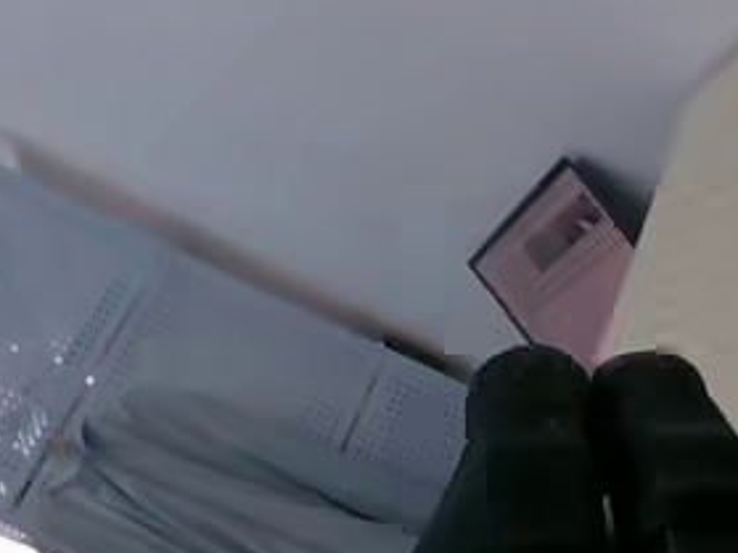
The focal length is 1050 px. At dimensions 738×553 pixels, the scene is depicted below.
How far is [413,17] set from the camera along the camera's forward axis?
3.022 feet

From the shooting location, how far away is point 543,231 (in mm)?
1089

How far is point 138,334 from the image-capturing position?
4.918 ft

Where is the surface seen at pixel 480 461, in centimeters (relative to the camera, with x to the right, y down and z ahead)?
(0.8, 1.4, 7.6)

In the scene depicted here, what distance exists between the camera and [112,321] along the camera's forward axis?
1499 millimetres

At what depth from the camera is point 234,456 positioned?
4.692 ft

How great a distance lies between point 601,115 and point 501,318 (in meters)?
0.483

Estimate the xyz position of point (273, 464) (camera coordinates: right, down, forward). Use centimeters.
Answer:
(-12.7, 25.7, 143.4)

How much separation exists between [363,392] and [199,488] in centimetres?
27.6

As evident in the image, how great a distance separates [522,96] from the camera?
0.945 metres

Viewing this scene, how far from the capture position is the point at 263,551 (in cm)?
137.2

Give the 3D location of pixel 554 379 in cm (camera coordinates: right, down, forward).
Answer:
(1.7, 0.9, 9.2)

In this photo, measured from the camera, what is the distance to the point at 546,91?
0.926 meters

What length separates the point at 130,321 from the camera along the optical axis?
150.3 centimetres
